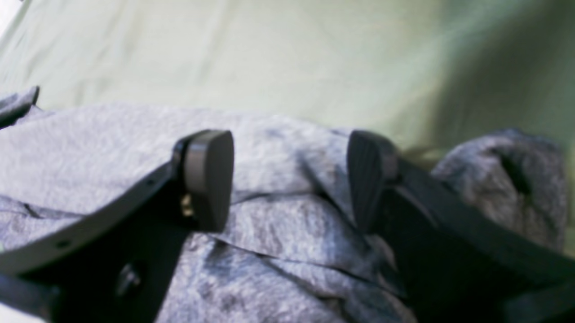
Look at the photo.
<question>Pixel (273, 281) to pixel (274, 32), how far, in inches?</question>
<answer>About 7.6 in.</answer>
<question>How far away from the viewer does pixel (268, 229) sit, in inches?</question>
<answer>Roughly 5.2 in from the viewpoint.</answer>
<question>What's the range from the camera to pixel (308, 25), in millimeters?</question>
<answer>Close to 203 mm.</answer>
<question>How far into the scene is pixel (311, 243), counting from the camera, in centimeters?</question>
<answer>The depth is 12.1 cm.</answer>
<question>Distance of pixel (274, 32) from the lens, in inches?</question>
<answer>Roughly 8.4 in.</answer>
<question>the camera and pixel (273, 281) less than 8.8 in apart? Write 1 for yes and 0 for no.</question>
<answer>1</answer>
